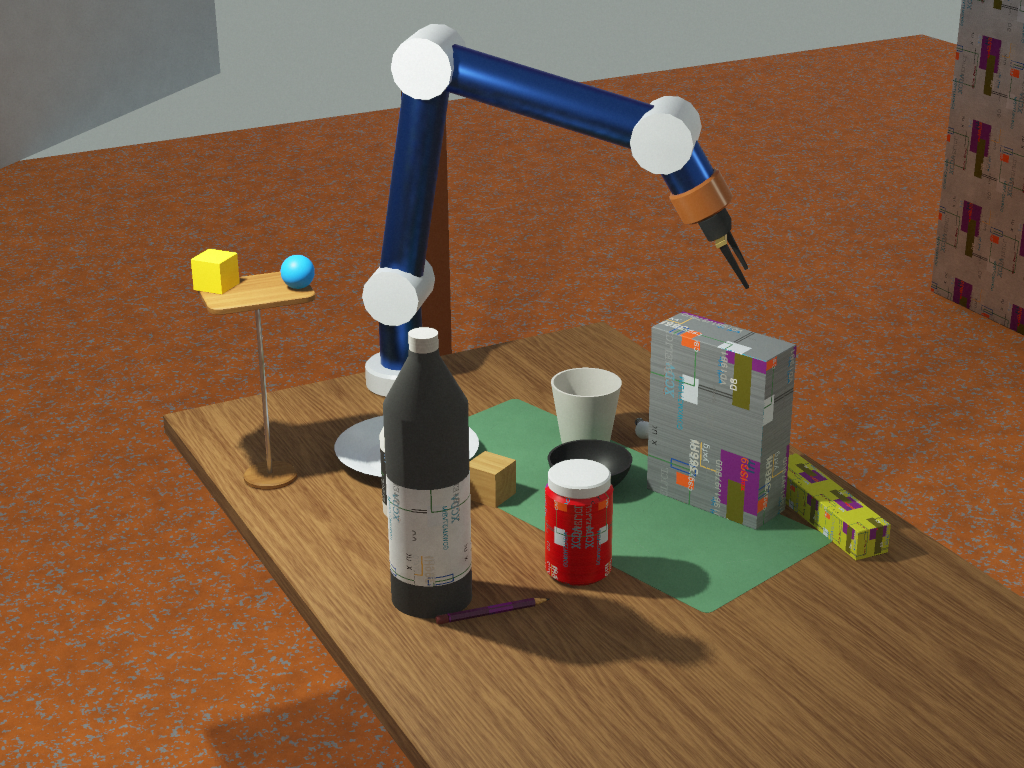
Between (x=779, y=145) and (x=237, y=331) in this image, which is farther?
(x=779, y=145)

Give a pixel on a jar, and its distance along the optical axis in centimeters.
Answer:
(578, 522), 174.8 centimeters

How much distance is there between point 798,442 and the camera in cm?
389.6

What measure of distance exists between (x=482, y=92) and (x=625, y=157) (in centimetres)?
405.1

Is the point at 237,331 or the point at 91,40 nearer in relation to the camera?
the point at 237,331

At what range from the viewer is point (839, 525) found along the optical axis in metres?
1.85

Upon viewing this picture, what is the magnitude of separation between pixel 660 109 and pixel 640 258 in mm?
3063

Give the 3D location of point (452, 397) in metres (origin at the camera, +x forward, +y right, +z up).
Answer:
(1.649, -0.060, -0.014)

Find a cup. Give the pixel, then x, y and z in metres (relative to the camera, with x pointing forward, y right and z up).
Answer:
[585, 403], at (2.041, 0.092, -0.024)

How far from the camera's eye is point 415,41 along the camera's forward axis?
2.02 metres

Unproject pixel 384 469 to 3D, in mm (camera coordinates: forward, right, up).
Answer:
(1908, -150, -100)

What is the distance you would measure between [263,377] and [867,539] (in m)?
0.74

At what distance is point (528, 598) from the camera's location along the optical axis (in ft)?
5.74

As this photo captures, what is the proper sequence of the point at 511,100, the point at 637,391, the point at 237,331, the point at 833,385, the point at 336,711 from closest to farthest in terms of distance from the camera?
the point at 511,100 < the point at 637,391 < the point at 336,711 < the point at 833,385 < the point at 237,331

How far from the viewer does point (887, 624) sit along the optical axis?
67.50 inches

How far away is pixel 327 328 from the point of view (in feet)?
14.97

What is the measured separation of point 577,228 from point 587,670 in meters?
3.77

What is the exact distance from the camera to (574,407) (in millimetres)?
2048

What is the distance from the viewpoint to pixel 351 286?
4.86 m
